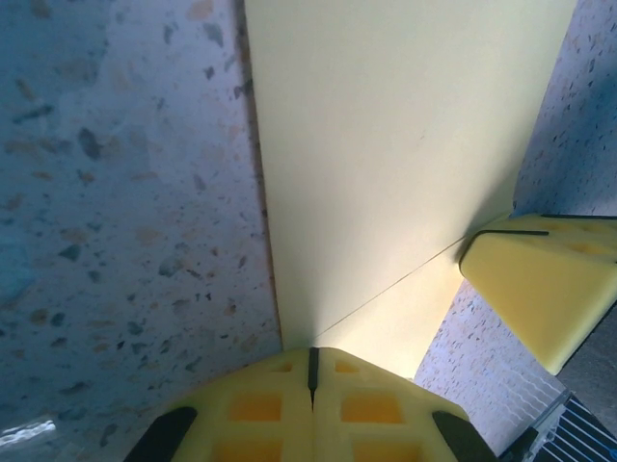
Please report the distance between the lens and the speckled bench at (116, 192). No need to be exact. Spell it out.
Five centimetres
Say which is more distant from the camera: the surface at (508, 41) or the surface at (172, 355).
The surface at (508, 41)
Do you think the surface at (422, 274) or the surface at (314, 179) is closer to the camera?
The surface at (314, 179)
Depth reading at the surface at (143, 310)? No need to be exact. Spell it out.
Six centimetres
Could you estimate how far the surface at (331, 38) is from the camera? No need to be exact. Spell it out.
Six centimetres
